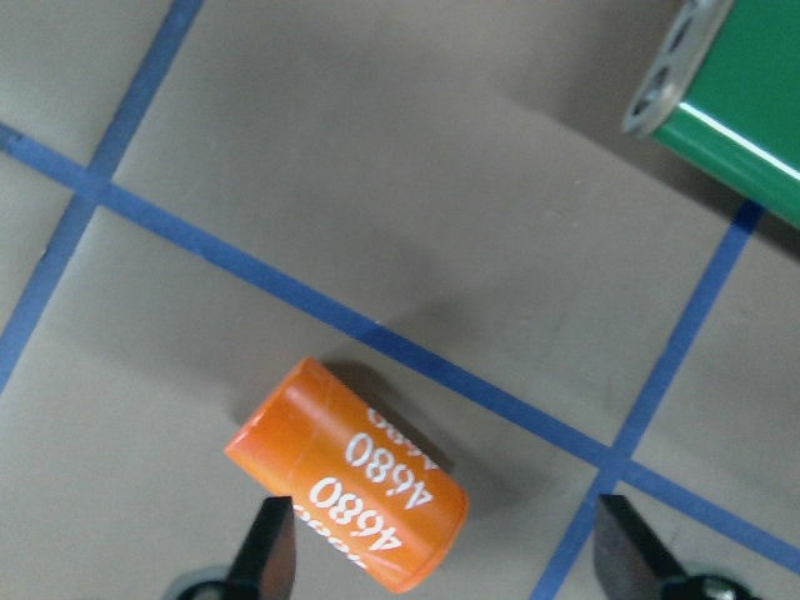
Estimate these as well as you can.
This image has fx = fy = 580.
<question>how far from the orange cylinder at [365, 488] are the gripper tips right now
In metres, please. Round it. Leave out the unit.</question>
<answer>0.04</answer>
